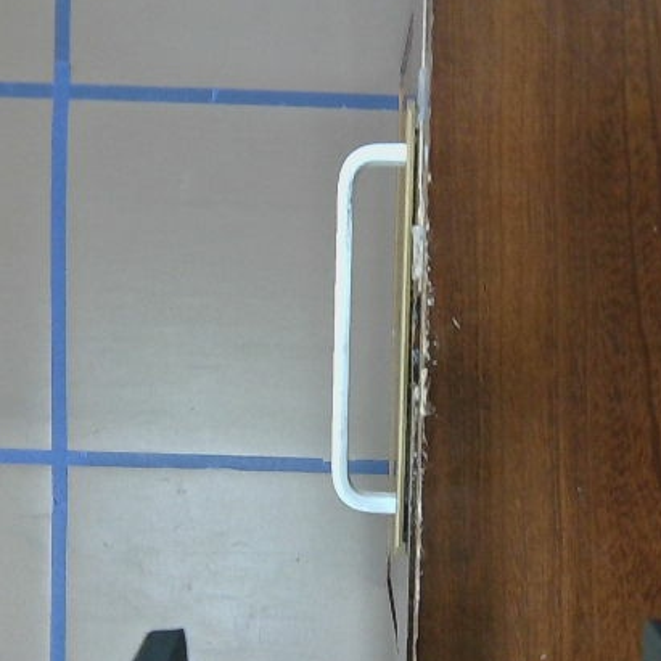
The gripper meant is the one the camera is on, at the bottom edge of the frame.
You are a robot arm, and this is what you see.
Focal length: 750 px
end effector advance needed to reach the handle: 19.1 centimetres
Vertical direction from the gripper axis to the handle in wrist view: up
